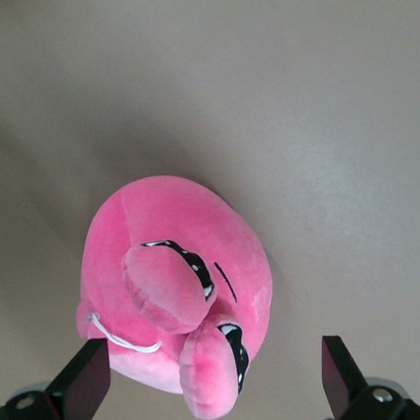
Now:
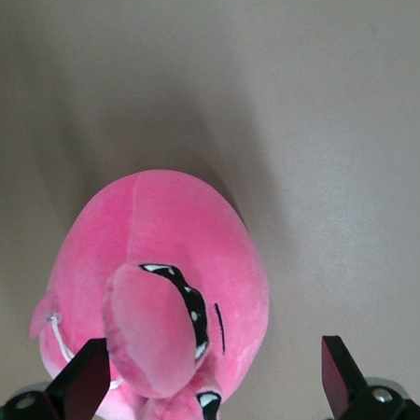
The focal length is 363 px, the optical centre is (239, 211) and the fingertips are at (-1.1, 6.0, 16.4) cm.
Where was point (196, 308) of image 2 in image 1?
[196, 262]
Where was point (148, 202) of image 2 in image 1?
[136, 204]
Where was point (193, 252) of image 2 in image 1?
[183, 228]
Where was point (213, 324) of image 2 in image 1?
[217, 277]
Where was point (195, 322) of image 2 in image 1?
[197, 271]
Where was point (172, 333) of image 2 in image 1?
[179, 278]
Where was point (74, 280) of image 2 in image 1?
[99, 283]
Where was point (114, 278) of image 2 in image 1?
[125, 259]
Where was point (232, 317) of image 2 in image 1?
[233, 270]
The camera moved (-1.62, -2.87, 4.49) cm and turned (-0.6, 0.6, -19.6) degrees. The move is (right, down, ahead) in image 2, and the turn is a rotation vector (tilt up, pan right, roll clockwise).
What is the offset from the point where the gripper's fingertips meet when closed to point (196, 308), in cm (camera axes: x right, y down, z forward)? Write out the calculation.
In image 1: (196, 262)
Lens distortion: small
Corrected for the turn = (196, 262) rotated by (0.6, -0.6, 19.6) degrees = (178, 240)
Disparity in y = 240 - 308 = -68 px
Pixels from centre = 240 - 211 = 29 px
Depth = (focal length · move down - pixels from centre · move ahead) / disparity = (363 · (-2.87) - 29 · 4.49) / (-68) = (-1041.81 - 130.21) / (-68) = -1172.02 / (-68) = 17.2 cm
Right of the camera = (x - centre x) · depth / focal length = (196 - 239) · 17.2 / 363 = -2.0 cm
Down from the camera = (y - centre y) · depth / focal length = (308 - 211) · 17.2 / 363 = 4.6 cm
Offset = (right, down, depth) - fingertips = (-2.0, 4.6, 17.2) - (-1.1, 6.0, 16.4) = (-0.9, -1.4, 0.8) cm
If I closed now, would that point be between the fingertips? maybe
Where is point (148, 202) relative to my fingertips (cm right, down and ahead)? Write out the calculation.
In image 1: (136, 204)
Lens distortion: small
Corrected for the turn = (136, 204) rotated by (0.6, -0.6, 19.6) degrees = (141, 165)
Disparity in y = 165 - 202 = -37 px
Pixels from centre = 165 - 211 = -46 px
Depth = (focal length · move down - pixels from centre · move ahead) / disparity = (363 · (-2.87) - (-46) · 4.49) / (-37) = (-1041.81 - (-206.54)) / (-37) = -835.27 / (-37) = 22.6 cm
Right of the camera = (x - centre x) · depth / focal length = (148 - 239) · 22.6 / 363 = -5.7 cm
Down from the camera = (y - centre y) · depth / focal length = (202 - 211) · 22.6 / 363 = -0.6 cm
Offset = (right, down, depth) - fingertips = (-5.7, -0.6, 22.6) - (-1.1, 6.0, 16.4) = (-4.6, -6.6, 6.2) cm
If I closed now, would that point be between the fingertips? no
